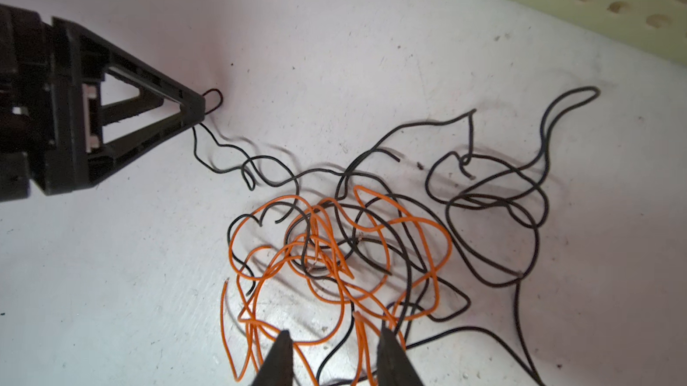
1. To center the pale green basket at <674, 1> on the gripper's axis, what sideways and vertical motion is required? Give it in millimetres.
Right: 135 mm; up: 93 mm
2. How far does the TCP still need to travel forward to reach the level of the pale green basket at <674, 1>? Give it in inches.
2.6 in
